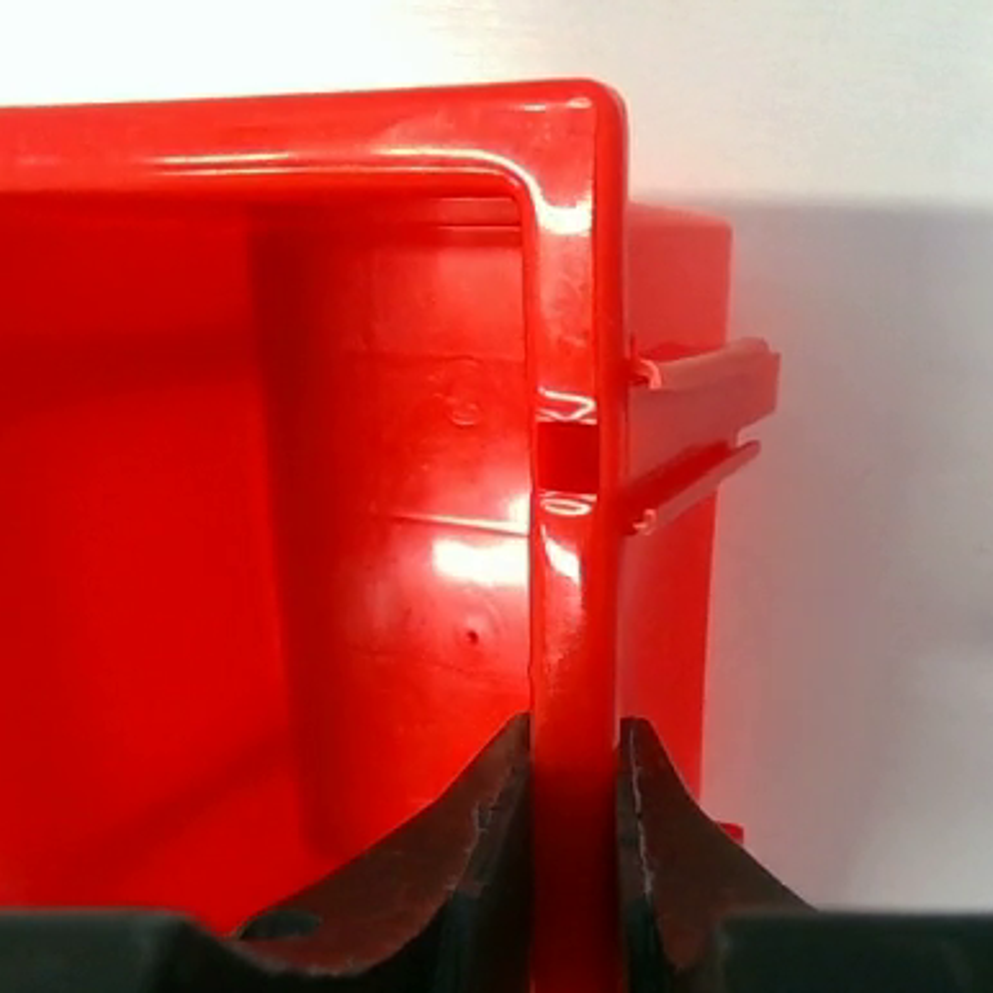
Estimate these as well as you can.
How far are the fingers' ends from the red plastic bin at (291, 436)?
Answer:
approximately 3.7 in
